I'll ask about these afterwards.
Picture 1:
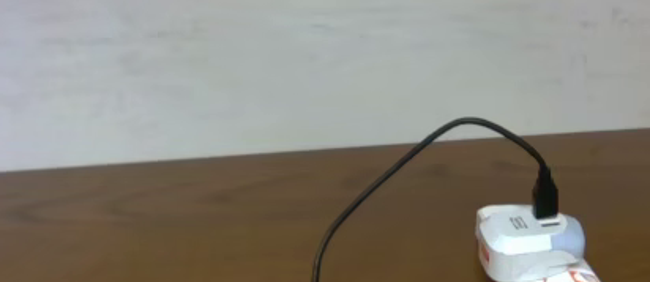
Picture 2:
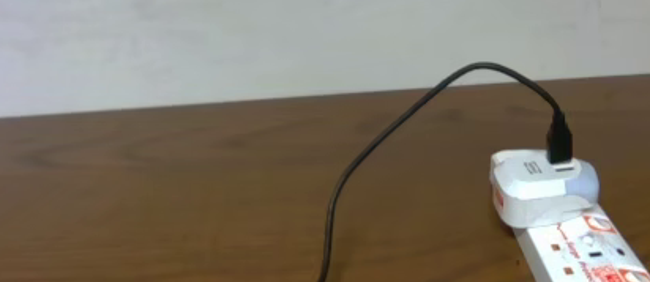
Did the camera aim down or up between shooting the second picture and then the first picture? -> up
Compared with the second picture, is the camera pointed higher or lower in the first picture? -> higher
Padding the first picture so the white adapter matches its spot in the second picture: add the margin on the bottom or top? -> bottom
